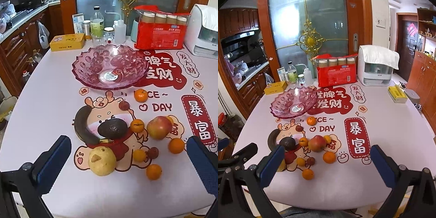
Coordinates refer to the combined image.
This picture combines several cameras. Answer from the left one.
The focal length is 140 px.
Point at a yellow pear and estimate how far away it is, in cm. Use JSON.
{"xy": [102, 160], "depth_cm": 28.3}
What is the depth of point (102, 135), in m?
0.359
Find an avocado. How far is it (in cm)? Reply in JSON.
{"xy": [112, 129], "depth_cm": 35.2}
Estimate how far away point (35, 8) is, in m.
1.411
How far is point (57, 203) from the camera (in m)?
0.241
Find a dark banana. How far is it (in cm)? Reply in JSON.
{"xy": [82, 125], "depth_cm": 36.8}
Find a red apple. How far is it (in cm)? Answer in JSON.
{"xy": [159, 127], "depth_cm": 35.4}
